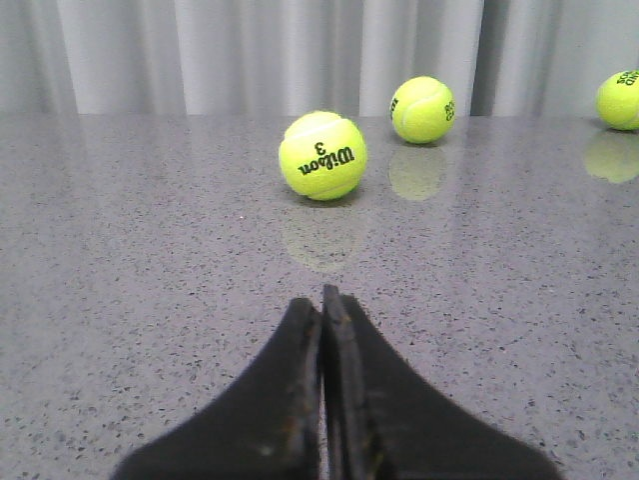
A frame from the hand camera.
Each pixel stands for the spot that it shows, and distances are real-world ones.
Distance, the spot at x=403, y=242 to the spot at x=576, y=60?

Approx. 0.461 metres.

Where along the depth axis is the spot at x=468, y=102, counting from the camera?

Approx. 0.644 metres.

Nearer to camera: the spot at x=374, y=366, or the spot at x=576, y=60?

The spot at x=374, y=366.

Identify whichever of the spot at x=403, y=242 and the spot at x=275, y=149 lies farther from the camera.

The spot at x=275, y=149.

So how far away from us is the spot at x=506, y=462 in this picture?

Approx. 0.057 metres.

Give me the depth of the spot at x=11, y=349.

Approx. 0.233 metres.

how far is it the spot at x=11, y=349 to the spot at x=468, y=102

Approx. 0.575 metres.

